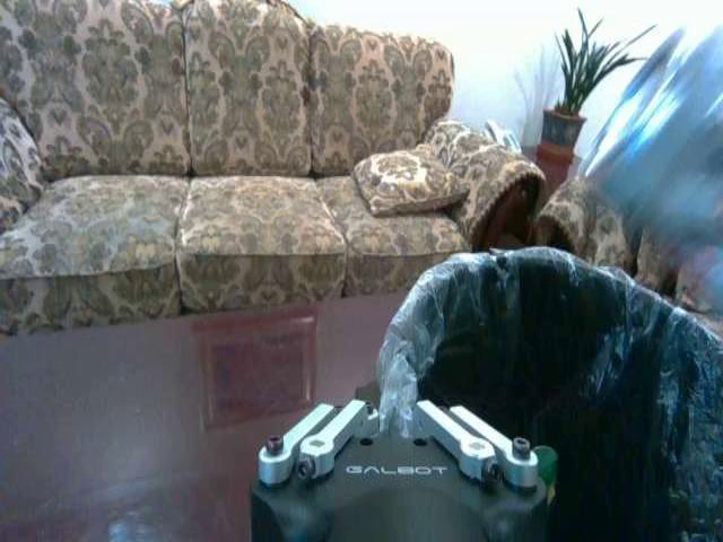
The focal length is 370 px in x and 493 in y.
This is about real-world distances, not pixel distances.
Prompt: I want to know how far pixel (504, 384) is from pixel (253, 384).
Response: Just about 541 millimeters.

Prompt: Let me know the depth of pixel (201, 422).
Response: Close to 634 millimeters.

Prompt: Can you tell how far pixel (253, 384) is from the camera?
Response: Approximately 714 millimeters.

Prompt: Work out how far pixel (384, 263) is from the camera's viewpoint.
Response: About 1363 millimeters from the camera.

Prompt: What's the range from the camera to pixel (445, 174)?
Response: I'd say 1591 millimeters.

